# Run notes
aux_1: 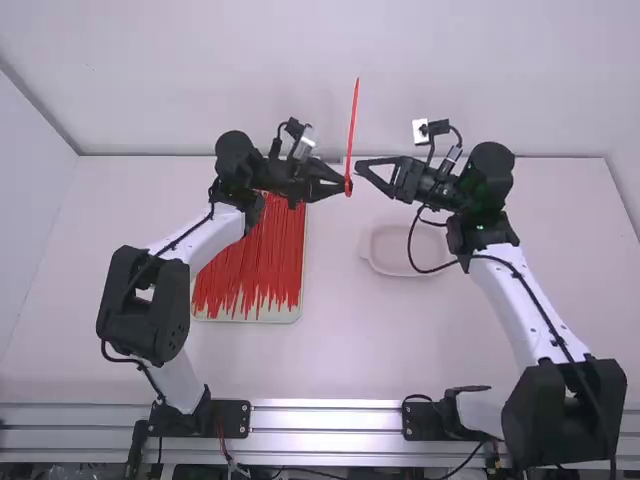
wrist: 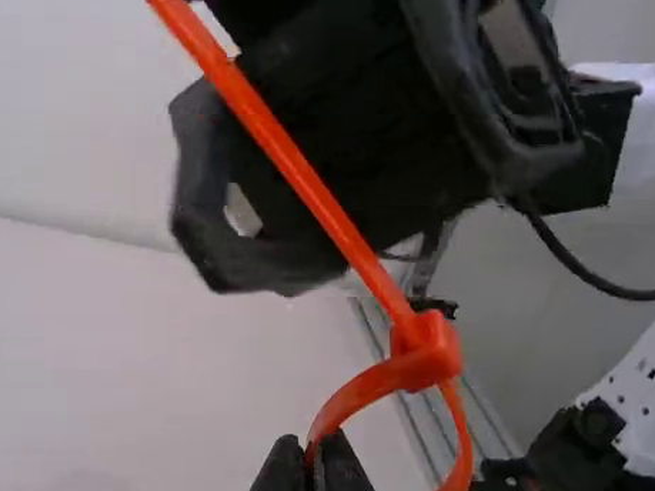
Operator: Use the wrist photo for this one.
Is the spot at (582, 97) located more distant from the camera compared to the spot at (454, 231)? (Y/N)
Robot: N
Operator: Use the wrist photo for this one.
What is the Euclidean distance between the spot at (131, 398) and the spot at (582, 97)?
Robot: 51.2cm
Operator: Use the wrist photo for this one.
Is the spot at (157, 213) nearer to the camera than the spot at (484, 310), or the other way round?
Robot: The spot at (157, 213)
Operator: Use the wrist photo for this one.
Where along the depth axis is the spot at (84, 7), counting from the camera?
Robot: 73.5cm
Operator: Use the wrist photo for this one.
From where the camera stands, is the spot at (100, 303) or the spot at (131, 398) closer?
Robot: The spot at (131, 398)
